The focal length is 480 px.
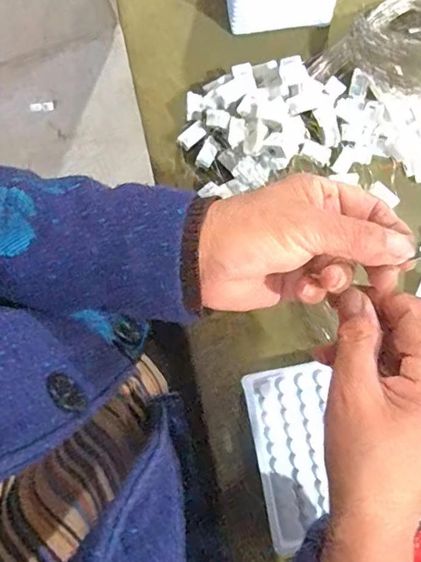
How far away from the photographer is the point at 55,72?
1252 millimetres

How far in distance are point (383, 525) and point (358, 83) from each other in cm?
36.5

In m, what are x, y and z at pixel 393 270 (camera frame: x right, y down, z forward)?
(0.095, -0.005, 0.241)

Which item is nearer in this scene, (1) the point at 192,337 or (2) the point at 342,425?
(2) the point at 342,425

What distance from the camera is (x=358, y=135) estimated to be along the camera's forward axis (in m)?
0.424

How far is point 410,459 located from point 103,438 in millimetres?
186

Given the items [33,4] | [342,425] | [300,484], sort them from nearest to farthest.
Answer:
[342,425], [300,484], [33,4]

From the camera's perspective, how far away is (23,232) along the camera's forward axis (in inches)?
10.47

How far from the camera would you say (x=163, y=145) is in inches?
17.41

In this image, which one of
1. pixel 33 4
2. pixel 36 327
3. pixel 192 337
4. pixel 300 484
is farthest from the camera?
pixel 33 4

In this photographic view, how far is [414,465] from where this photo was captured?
223mm

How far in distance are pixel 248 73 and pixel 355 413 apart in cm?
30.8

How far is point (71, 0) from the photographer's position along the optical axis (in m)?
1.096

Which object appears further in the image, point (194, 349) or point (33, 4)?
point (33, 4)

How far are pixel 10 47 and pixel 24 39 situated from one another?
4.2cm

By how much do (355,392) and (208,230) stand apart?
11.0 cm

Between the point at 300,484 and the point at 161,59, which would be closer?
the point at 300,484

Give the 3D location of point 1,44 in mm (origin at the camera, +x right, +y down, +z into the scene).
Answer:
(-495, -564, 1161)

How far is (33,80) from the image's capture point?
1256 millimetres

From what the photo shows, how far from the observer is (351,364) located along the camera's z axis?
24.1 cm

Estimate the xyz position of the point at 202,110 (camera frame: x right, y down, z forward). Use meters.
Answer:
(-0.006, -0.149, 0.416)

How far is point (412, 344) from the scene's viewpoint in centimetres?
23.0

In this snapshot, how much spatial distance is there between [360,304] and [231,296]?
71mm
